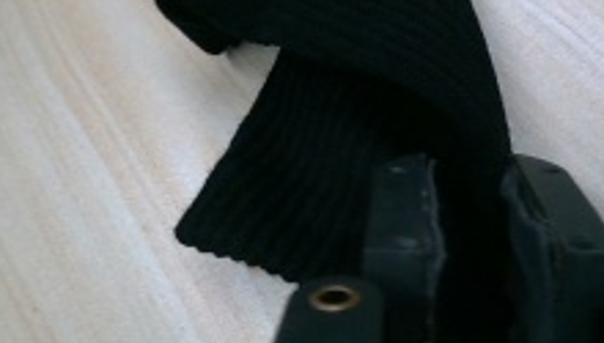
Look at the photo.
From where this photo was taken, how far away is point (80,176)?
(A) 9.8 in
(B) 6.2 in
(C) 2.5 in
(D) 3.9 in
(B) 6.2 in
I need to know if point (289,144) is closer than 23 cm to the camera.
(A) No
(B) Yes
(B) Yes
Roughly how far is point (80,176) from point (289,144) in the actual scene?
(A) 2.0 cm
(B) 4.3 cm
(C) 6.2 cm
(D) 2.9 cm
(C) 6.2 cm
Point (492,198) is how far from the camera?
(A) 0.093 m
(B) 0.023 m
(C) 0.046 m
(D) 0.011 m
(A) 0.093 m
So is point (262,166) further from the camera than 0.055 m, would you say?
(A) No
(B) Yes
(B) Yes
